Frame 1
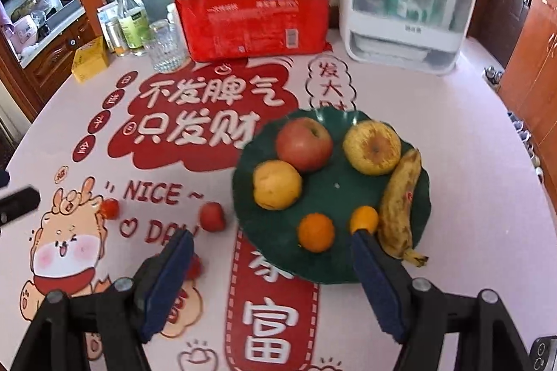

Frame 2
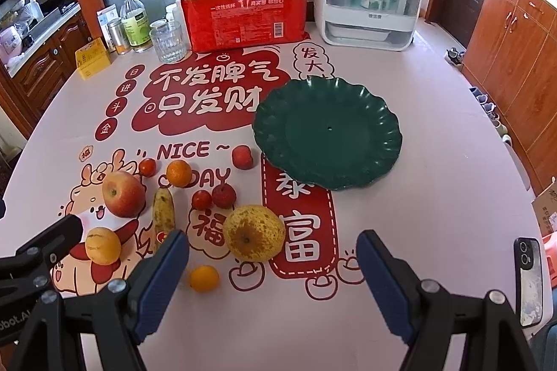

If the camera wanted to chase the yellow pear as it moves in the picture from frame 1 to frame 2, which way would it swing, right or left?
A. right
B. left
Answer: B.
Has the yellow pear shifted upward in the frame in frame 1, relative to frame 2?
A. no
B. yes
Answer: B.
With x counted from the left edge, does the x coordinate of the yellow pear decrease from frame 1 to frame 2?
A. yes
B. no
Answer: A.
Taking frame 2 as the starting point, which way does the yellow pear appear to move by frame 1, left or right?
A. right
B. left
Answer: A.
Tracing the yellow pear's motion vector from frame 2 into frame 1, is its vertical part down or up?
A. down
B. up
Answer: B.
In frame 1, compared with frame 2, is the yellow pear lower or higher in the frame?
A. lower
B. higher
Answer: B.
